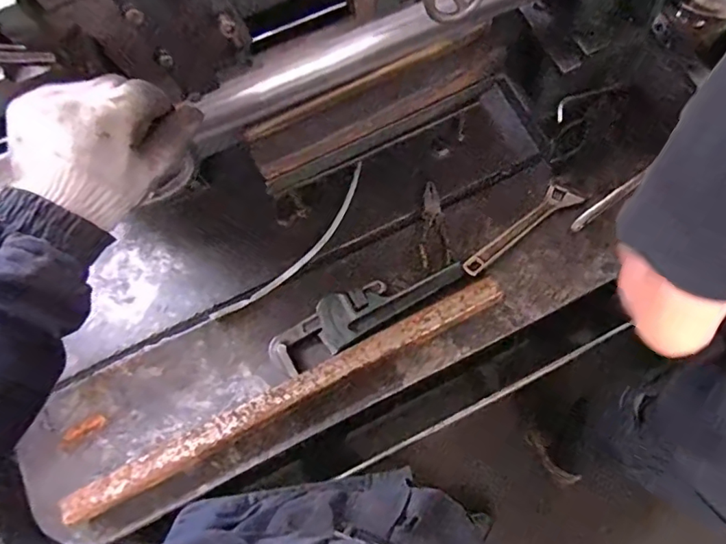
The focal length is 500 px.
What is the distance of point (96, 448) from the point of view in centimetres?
94.4

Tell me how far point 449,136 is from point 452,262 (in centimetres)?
26.7

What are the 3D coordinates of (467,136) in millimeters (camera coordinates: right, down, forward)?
(216, -270, 1001)

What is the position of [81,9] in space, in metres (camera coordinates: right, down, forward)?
(-0.235, -0.223, 0.482)

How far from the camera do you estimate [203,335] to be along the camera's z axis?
983 mm

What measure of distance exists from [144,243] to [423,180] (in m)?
0.589

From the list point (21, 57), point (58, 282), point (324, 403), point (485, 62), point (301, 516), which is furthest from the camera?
point (324, 403)

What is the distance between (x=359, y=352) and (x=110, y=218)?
0.500 meters

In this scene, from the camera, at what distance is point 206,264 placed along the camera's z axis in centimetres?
105.0

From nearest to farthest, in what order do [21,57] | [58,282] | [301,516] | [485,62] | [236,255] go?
[58,282] < [21,57] < [301,516] < [485,62] < [236,255]

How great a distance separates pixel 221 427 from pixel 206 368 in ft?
0.457

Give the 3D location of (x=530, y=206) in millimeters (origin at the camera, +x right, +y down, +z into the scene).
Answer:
(334, -129, 955)

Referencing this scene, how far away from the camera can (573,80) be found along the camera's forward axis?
2.885 ft

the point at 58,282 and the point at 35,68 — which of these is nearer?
the point at 58,282

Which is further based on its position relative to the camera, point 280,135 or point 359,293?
point 359,293

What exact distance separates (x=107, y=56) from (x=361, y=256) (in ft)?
1.782

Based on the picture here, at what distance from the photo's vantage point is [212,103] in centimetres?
70.6

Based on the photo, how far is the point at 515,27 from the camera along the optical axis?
882 millimetres

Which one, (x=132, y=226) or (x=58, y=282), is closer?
(x=58, y=282)

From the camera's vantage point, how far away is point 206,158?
1.031 meters

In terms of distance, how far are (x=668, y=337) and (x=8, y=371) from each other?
0.576 metres

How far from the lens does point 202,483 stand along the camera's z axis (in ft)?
2.930

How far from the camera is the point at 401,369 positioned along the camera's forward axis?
89.5cm
